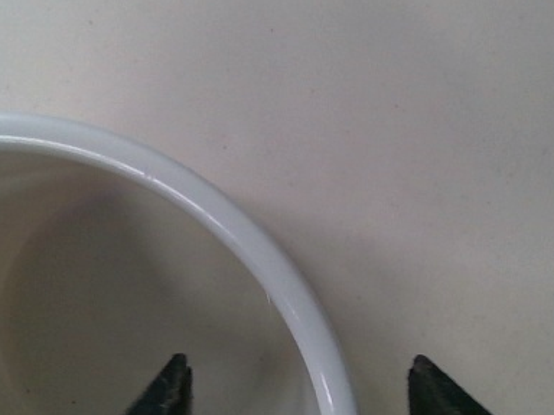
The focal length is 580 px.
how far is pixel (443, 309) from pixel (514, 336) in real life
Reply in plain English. approx 0.021 metres
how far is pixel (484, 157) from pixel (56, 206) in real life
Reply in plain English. approx 0.114 metres
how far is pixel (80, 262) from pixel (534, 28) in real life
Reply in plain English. approx 0.135 metres
